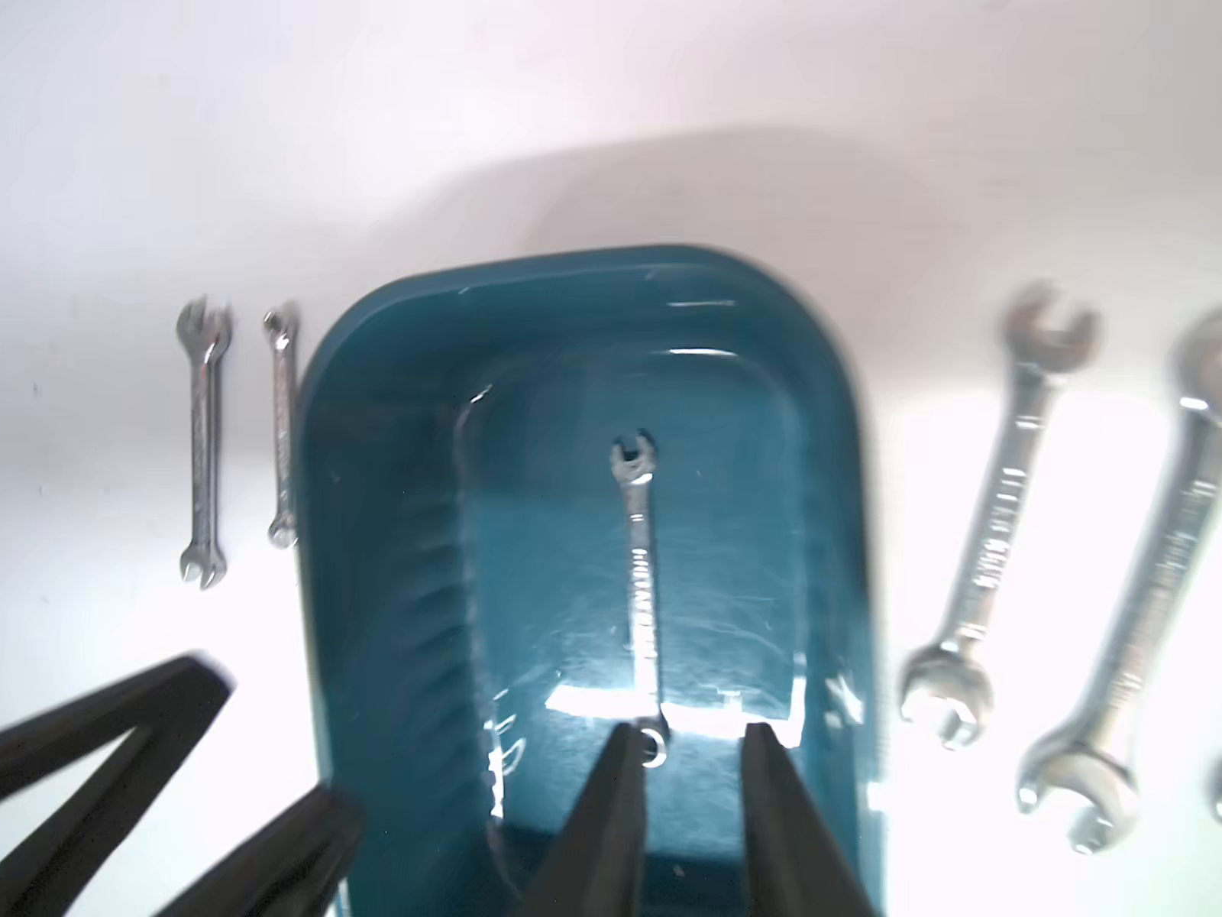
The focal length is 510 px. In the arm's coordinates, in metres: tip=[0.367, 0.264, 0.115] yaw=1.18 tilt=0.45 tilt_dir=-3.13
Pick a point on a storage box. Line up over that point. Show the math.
Storage box: at (365, 475)
Going straight down, the gripper lands at: (735, 585)
Offset right in the image ~ -0.119 m
Offset up in the image ~ 0.040 m
Image right, in the arm's axes = (cos(yaw), sin(yaw)) = (cos(1.18), sin(1.18)) = (0.381, 0.925)
Image up, in the arm's axes = (-sin(yaw), cos(yaw)) = (-0.925, 0.381)
Move = offset right * image right + offset up * image up = -0.119 * (0.381, 0.925) + 0.040 * (-0.925, 0.381) = (-0.082, -0.095) m
Goal = tip + move = (0.367, 0.264) + (-0.082, -0.095) = (0.285, 0.169) m
Distance to move = sqrt((-0.082)**2 + (-0.095)**2) = 0.125 m
Lined up to begin with (within 0.02 m)? 0.125 >= 0.02, so no
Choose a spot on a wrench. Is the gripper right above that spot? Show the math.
Wrench: at (644, 586)
Going straight down, the gripper lands at: (735, 585)
Offset right in the image ~ -0.035 m
Offset up in the image ~ -0.001 m
Image right, in the arm's axes = (cos(yaw), sin(yaw)) = (cos(1.18), sin(1.18)) = (0.381, 0.925)
Image up, in the arm's axes = (-sin(yaw), cos(yaw)) = (-0.925, 0.381)
Move = offset right * image right + offset up * image up = -0.035 * (0.381, 0.925) + (-0.001) * (-0.925, 0.381) = (-0.012, -0.033) m
Goal = tip + move = (0.367, 0.264) + (-0.012, -0.033) = (0.355, 0.231) m
Distance to move = sqrt((-0.012)**2 + (-0.033)**2) = 0.035 m
Lined up (within 0.02 m)? 0.035 >= 0.02, so no
